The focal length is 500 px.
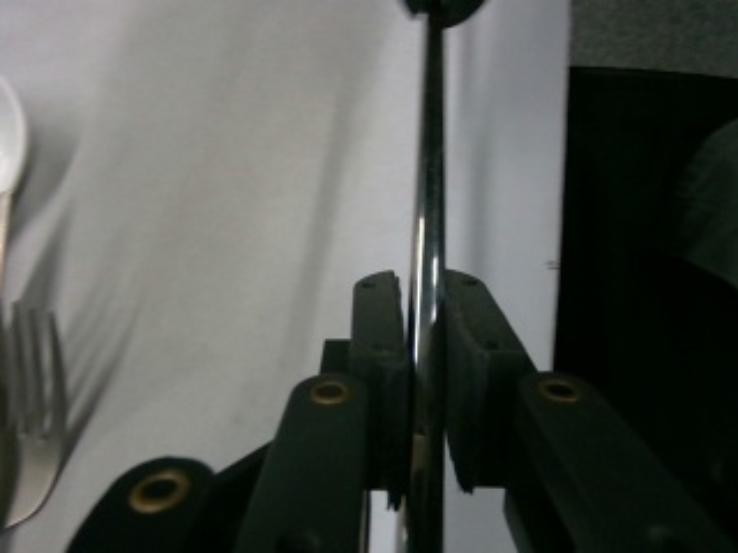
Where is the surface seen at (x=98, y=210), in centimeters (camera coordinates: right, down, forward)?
(-9.2, -2.2, 16.9)

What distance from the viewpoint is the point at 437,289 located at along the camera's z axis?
0.093 metres

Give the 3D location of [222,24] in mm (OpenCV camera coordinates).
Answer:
(-57, -99, 195)

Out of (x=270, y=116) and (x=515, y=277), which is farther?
(x=270, y=116)

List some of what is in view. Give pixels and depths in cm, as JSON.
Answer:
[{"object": "fork", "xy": [33, 404], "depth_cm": 14.8}]

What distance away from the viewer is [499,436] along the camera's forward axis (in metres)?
0.076

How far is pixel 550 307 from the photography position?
0.505 feet

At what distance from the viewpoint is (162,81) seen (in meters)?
0.187

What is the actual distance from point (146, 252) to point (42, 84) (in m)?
0.085

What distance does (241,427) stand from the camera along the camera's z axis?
0.475ft

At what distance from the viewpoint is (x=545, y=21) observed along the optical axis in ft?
0.629

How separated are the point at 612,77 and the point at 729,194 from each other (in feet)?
0.374

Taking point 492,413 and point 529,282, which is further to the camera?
point 529,282

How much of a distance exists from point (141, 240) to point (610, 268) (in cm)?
19.2

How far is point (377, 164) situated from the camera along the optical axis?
172mm

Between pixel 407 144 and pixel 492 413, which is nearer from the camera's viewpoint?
pixel 492 413

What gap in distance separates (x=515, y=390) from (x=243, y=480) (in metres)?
0.041

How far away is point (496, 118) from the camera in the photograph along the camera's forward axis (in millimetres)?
177
